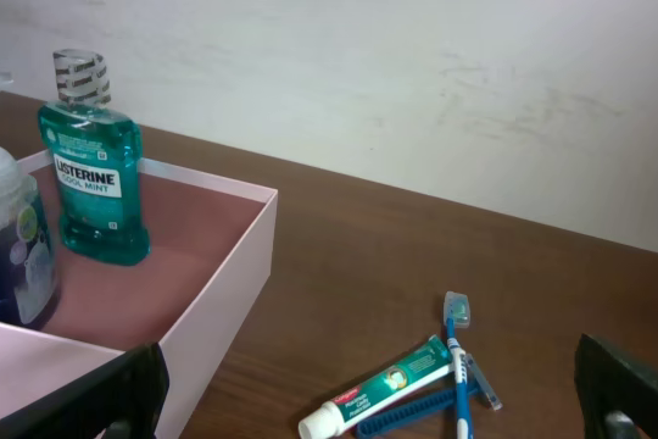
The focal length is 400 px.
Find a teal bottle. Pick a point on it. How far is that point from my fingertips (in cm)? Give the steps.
Where the fingertips would meet: pixel (355, 364), depth: about 9.5 cm
Teal bottle: pixel (89, 134), depth: about 29.1 cm
Ahead = object depth - fingertip depth = 29.1 - 9.5 = 19.6 cm
Right of the fingertips: about -19.8 cm
Down from the fingertips: about -9.7 cm
Straight-line distance = sqrt(ahead^2 + right^2 + down^2) = sqrt(19.6^2 + (-19.8)^2 + (-9.7)^2) = 29.5 cm
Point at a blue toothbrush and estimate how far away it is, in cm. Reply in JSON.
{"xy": [455, 304], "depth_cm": 37.7}
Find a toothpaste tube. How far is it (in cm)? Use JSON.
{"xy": [423, 366], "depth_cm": 30.5}
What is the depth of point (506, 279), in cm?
46.4
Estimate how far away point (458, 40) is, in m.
0.528
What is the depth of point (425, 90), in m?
0.564
